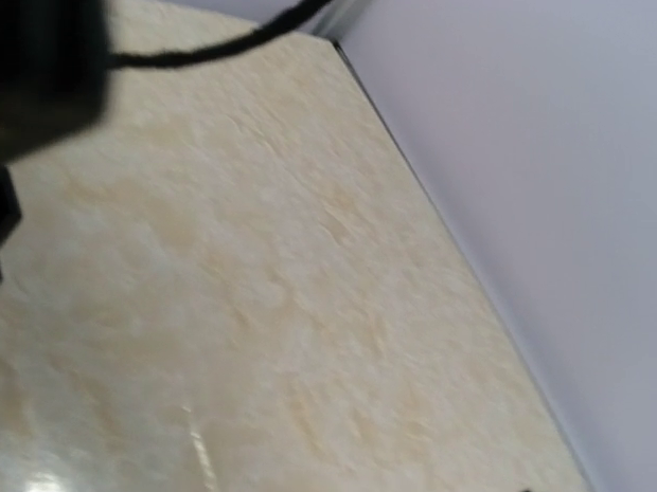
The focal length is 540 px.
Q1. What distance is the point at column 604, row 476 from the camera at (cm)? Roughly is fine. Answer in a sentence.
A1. Its depth is about 57 centimetres.

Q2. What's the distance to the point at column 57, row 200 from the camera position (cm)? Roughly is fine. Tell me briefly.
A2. Roughly 37 centimetres from the viewpoint.

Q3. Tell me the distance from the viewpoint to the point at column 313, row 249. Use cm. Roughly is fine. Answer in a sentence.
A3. Its depth is about 50 centimetres.

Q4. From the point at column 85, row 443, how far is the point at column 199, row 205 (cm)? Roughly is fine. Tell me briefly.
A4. Looks like 22 centimetres.

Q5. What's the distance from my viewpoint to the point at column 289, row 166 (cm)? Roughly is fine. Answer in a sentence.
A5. It's 55 centimetres away.

